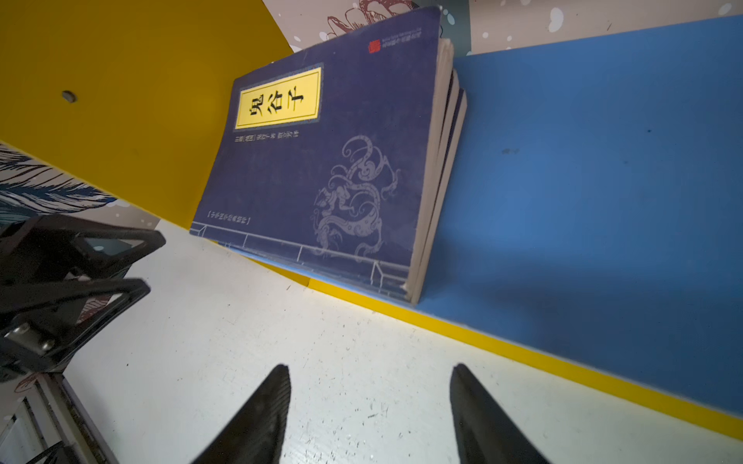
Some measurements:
Q: what in-plane offset gets the end effector aligned with the yellow label located at (285, 100) in the wrist cam view
[A] left 6 cm, then down 8 cm [B] right 6 cm, then up 8 cm [C] left 6 cm, then up 8 cm [D] right 6 cm, then down 8 cm
A: [C]
Q: Where is the blue board located at (586, 258) left-right relative to the gripper fingers, and how far?
[A] left 11 cm [B] right 11 cm
A: [B]
Q: Tell me if the tool tip is pointed at the cover located at (310, 200) with no more than 2.8 cm of miss.
[A] Yes [B] No
A: [B]
Q: how much further forward from the jaw tips to the cover located at (310, 200)
[A] 9 cm [B] 1 cm [C] 2 cm [D] 4 cm
A: [A]
Q: What forward advance puts the fingertips level with the blue board located at (586, 258)?
[A] 7 cm [B] 5 cm
A: [B]
Q: In the direction the fingers point, how far is the yellow label located at (285, 100) ahead of the jaws?
[A] 5 cm [B] 14 cm [C] 3 cm [D] 8 cm
A: [B]
